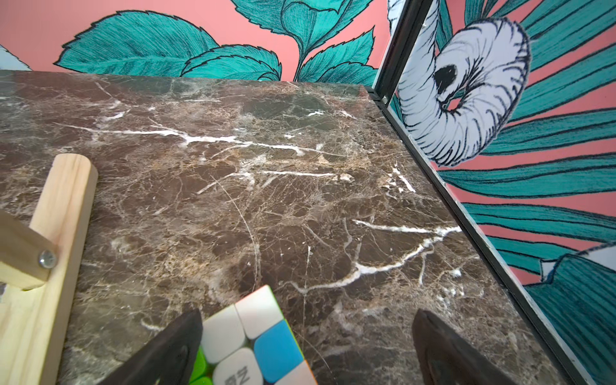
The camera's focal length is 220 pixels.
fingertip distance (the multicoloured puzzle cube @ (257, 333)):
2.5cm
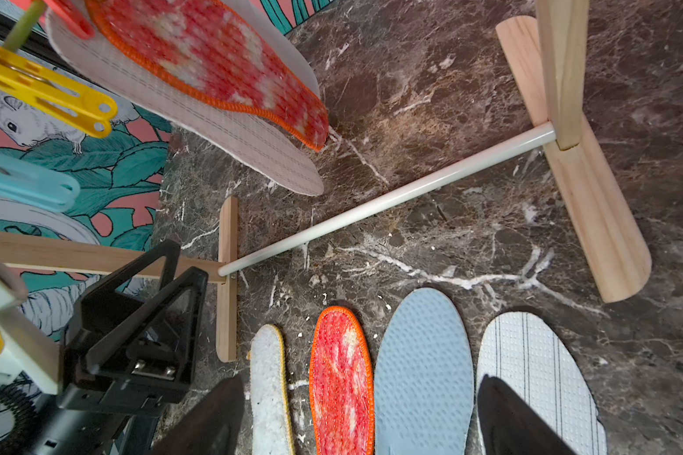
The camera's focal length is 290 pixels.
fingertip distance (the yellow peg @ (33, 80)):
19.3cm
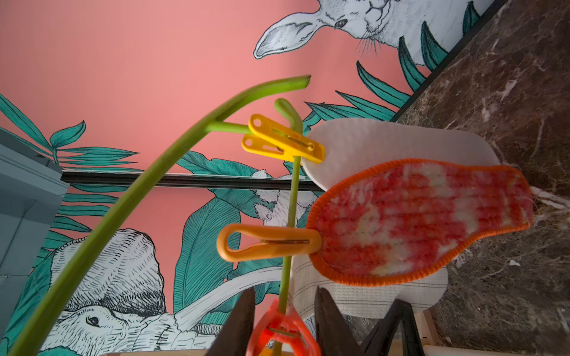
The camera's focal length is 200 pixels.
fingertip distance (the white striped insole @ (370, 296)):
13.6cm
